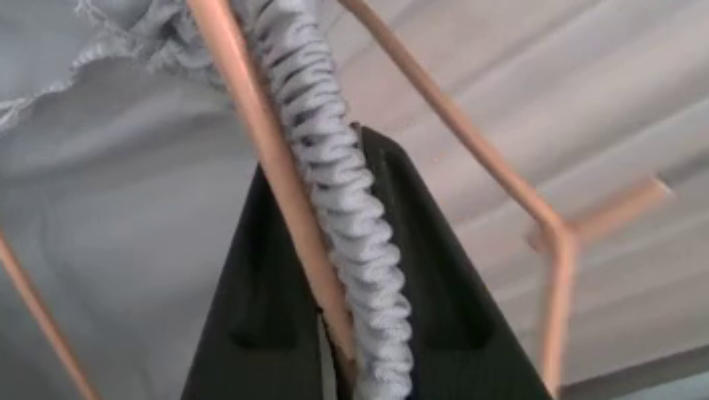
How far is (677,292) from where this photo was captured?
1.282 metres

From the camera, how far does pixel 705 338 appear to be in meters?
1.392

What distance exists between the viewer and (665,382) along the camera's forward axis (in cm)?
139.5

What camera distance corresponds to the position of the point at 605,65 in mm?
866

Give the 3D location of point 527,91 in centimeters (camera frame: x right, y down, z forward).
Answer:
(22.9, -14.7, 91.0)

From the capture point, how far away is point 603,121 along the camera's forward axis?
3.104ft

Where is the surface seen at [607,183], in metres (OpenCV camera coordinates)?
(0.378, -0.026, 1.043)

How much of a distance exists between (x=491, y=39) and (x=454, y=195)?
319mm

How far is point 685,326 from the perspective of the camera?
1.368 metres

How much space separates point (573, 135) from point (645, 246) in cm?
32.5

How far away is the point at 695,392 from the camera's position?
1329 mm

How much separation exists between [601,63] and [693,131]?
19.2 cm

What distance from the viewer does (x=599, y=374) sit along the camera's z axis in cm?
152.0

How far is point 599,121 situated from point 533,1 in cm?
23.3

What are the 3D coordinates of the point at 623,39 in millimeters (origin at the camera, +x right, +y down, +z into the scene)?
(326, -198, 833)

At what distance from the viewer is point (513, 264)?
125.1 centimetres
